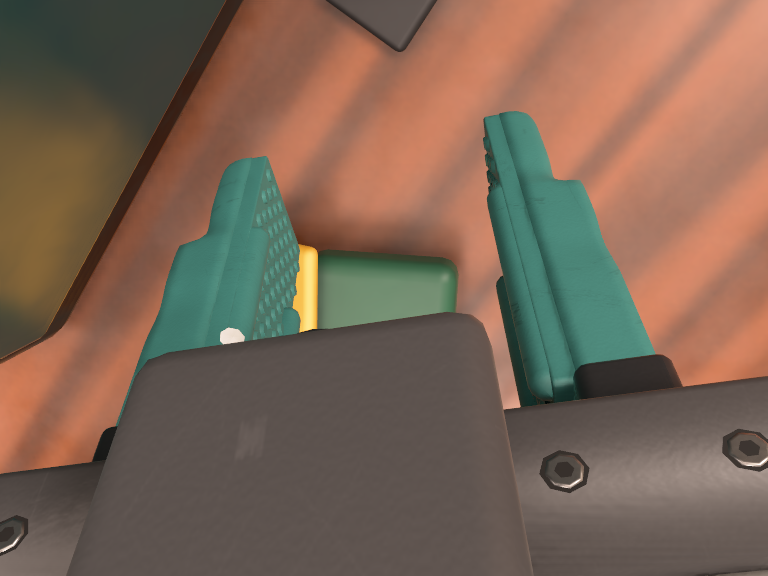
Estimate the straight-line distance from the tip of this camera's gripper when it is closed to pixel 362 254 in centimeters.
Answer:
15.3

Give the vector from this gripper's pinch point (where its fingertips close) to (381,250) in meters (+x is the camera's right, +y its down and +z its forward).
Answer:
(-0.001, 0.005, 0.165)

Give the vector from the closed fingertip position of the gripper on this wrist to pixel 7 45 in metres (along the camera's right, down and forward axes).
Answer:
(-0.090, -0.034, 0.003)

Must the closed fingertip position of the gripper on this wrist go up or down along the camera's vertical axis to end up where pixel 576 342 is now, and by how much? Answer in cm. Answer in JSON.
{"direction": "down", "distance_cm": 3.1}

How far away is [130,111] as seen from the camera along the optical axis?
0.24 metres

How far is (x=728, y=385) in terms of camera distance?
0.234 feet

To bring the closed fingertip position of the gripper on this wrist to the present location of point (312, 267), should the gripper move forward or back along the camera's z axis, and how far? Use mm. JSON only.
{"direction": "forward", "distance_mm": 138}

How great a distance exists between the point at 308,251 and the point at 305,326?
0.03 m

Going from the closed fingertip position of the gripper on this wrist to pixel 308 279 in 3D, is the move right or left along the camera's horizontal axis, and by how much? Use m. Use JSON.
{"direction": "left", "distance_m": 0.033}

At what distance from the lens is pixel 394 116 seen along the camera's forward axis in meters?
0.30

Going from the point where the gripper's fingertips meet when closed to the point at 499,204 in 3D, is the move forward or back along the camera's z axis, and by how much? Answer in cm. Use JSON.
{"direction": "back", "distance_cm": 3.6}

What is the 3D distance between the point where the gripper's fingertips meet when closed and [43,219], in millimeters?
138

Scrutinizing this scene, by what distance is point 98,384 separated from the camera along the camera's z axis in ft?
1.20

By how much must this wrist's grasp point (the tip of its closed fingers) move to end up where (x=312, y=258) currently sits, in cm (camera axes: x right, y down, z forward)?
(-3.1, 1.0, 13.7)

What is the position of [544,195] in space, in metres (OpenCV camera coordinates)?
(0.028, -0.016, 0.118)

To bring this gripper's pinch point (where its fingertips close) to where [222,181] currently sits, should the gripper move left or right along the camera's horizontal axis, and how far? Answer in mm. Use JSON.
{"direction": "left", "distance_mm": 35}

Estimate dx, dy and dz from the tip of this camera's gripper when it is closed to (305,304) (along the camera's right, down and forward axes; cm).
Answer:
(-3.5, 3.1, 14.2)

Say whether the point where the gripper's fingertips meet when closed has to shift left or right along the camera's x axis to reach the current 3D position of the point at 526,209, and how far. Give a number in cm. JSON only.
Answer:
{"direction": "right", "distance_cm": 2.5}
